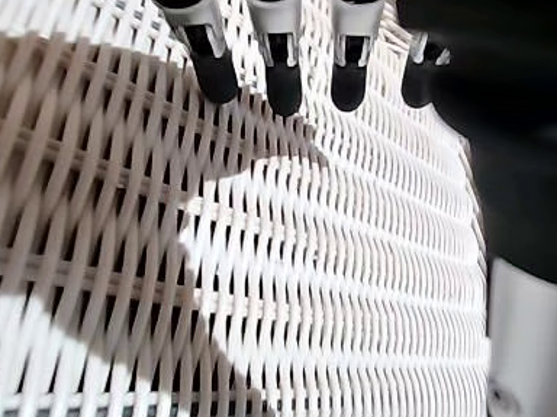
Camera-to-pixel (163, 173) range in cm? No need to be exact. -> 13 centimeters
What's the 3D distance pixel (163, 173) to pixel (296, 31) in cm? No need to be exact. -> 6 centimeters
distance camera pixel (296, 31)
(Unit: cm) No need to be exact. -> 13 centimeters
